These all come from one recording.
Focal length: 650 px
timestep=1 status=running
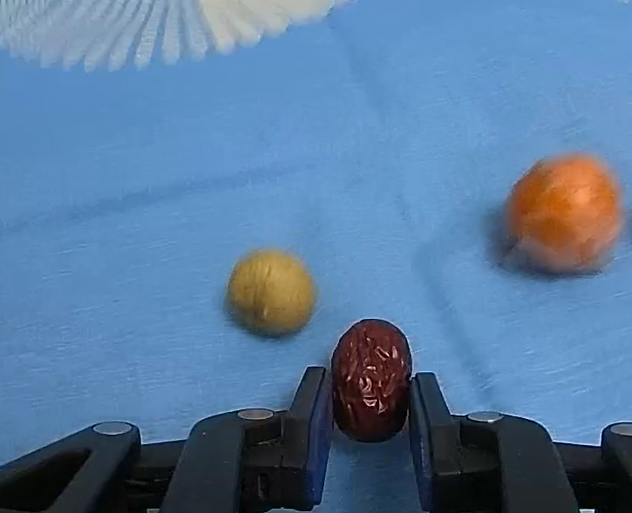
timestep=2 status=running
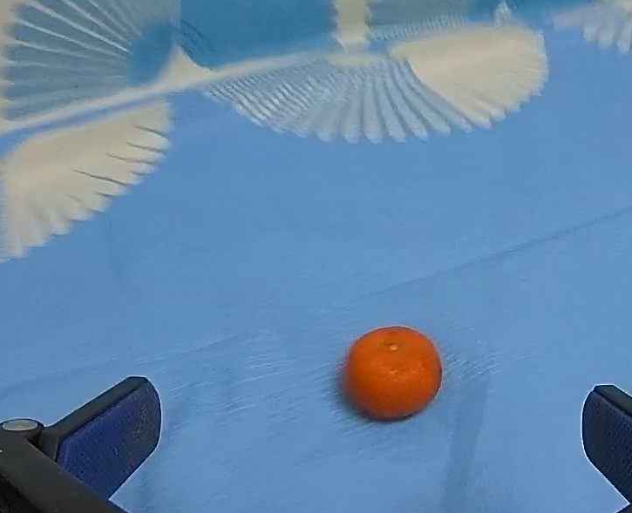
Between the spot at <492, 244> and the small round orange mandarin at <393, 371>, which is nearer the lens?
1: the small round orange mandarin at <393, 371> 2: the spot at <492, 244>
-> 1: the small round orange mandarin at <393, 371>
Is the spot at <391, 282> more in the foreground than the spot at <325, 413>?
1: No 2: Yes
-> 1: No
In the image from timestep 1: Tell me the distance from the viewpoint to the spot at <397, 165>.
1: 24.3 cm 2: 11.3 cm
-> 1: 24.3 cm
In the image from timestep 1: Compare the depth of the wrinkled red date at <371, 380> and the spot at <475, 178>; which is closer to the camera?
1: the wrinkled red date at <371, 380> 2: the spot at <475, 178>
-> 1: the wrinkled red date at <371, 380>
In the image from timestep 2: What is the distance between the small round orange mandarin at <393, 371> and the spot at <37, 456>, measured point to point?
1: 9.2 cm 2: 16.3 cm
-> 2: 16.3 cm
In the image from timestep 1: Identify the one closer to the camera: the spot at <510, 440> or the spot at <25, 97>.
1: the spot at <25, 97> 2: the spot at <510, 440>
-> 2: the spot at <510, 440>
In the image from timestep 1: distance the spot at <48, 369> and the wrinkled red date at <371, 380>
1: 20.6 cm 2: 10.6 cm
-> 2: 10.6 cm
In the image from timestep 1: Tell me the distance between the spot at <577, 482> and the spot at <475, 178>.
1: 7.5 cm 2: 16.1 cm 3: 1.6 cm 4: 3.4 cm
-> 2: 16.1 cm
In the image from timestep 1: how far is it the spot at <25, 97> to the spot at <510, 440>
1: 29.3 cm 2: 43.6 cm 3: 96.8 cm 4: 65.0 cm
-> 1: 29.3 cm
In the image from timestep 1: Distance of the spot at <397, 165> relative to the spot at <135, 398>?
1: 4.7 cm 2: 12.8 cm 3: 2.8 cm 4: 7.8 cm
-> 2: 12.8 cm
